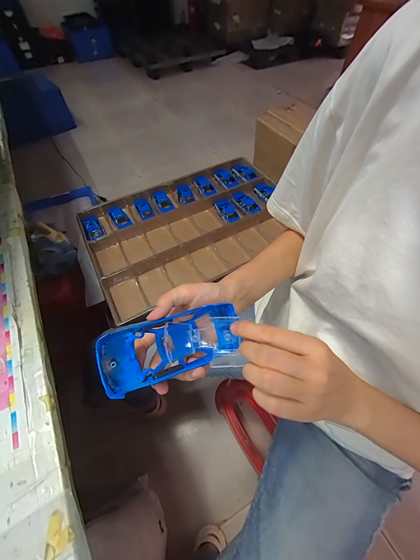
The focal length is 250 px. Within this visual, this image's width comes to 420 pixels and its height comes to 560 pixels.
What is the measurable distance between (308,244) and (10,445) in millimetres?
393

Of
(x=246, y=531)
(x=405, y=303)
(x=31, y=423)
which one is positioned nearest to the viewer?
(x=405, y=303)

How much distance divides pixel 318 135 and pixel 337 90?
4.0cm

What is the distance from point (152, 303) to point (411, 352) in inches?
22.03

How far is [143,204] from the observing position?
82.7 cm

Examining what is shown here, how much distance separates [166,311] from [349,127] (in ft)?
0.783

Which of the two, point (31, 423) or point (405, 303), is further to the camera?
point (31, 423)

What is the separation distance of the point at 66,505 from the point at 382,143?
1.341 ft

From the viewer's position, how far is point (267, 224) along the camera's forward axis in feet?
2.657

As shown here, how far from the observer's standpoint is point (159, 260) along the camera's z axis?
0.702 metres

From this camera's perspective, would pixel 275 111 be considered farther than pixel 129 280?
Yes

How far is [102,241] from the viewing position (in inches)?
28.67

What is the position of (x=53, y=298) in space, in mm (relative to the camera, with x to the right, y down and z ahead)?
(-437, 51, 687)

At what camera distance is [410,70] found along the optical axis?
17.5 cm

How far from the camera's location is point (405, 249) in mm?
195

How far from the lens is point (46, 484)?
8.63 inches

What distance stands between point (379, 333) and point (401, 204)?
11.5cm

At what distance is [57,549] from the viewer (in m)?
0.196

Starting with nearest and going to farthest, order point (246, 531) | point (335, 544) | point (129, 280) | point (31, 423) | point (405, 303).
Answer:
point (405, 303), point (31, 423), point (335, 544), point (246, 531), point (129, 280)

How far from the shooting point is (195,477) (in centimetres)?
78.6

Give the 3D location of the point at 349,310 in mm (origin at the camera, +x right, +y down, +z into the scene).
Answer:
(147, 32, 259)

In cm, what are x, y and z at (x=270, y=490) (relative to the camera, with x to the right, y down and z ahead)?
(9.6, 33.1, 38.8)
